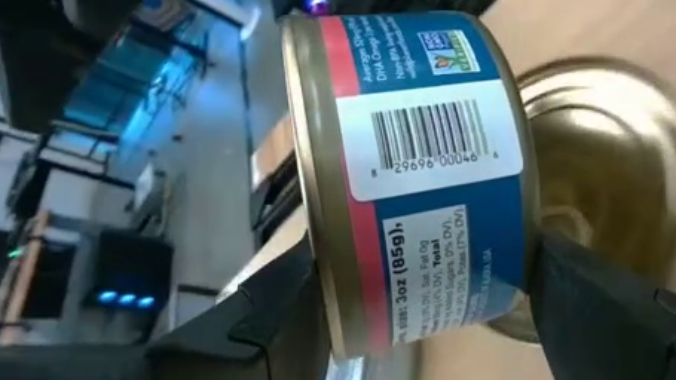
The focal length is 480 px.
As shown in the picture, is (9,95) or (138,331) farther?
(138,331)

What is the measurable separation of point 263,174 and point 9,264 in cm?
312.0

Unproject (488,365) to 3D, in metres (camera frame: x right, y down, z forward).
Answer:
(0.056, 0.066, 0.177)

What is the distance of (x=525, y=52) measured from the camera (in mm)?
209

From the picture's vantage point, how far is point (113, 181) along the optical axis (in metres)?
4.114

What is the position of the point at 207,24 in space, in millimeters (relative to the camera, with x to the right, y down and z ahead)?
(-1067, -1367, 4011)

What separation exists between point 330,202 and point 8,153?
422.2 centimetres

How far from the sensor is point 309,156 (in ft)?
0.251

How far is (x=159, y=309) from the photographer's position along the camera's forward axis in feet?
10.282

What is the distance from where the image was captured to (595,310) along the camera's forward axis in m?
0.071

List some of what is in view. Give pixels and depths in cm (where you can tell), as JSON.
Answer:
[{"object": "gold-lidded tin", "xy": [618, 164]}, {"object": "blue-and-red-labelled tin", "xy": [410, 178], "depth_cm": 7.7}]

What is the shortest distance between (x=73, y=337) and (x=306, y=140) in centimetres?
350.8

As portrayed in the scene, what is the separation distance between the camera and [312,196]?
0.077m

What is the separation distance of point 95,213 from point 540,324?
4298 mm

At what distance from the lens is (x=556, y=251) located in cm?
8.6

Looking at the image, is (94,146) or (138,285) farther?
(94,146)

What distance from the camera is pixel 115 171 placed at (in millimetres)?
4253

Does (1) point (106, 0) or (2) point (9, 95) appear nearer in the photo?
(1) point (106, 0)
